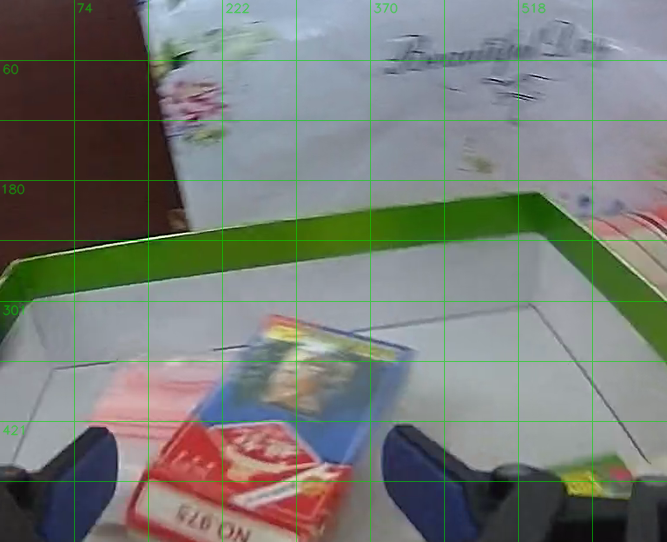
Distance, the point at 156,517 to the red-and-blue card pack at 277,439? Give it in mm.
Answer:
45 millimeters
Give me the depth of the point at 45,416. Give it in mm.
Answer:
294 millimeters
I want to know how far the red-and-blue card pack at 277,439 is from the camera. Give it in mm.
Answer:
186 millimeters
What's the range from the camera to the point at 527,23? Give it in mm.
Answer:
418 millimeters
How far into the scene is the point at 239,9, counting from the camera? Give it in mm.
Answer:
398 millimeters
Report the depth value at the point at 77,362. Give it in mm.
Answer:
331 millimeters
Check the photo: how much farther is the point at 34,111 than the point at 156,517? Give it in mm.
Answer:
234 millimeters
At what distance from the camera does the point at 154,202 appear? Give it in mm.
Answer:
447 millimeters
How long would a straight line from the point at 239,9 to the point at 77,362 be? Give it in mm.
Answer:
246 millimeters
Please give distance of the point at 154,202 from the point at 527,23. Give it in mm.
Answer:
295 millimeters
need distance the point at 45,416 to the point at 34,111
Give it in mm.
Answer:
235 millimeters
